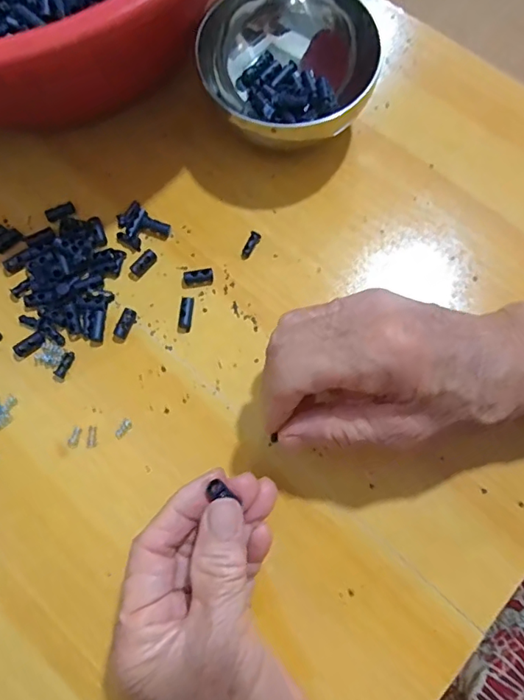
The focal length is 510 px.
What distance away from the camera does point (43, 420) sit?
0.982ft

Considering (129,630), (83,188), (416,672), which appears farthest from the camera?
(83,188)

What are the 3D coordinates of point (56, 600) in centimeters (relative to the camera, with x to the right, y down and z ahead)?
(-11.2, 13.6, 27.5)

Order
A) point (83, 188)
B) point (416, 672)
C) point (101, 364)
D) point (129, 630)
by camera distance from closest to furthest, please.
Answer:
point (129, 630) → point (416, 672) → point (101, 364) → point (83, 188)

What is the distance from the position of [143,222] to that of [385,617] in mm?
271

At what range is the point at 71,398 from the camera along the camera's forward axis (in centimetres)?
30.3

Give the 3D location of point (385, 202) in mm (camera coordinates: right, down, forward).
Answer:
(80, -96, 330)

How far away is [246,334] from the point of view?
309 mm

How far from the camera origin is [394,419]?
22.4cm

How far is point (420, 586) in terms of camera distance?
27.0 cm

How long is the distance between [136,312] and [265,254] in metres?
0.09

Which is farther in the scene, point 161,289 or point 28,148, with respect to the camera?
point 28,148

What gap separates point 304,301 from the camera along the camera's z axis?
1.030 ft

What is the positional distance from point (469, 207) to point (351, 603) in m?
0.25

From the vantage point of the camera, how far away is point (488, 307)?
31.0 centimetres

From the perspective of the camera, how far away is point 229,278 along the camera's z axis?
32.0 centimetres

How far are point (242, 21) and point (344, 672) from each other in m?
0.36

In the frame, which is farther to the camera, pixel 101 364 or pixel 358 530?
pixel 101 364

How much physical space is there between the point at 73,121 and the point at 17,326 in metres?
0.15

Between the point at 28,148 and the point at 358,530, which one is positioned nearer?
the point at 358,530

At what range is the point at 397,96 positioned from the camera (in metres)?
0.35

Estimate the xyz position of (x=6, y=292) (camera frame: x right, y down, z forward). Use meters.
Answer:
(-0.162, -0.037, 0.320)

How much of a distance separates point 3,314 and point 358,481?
0.784 ft
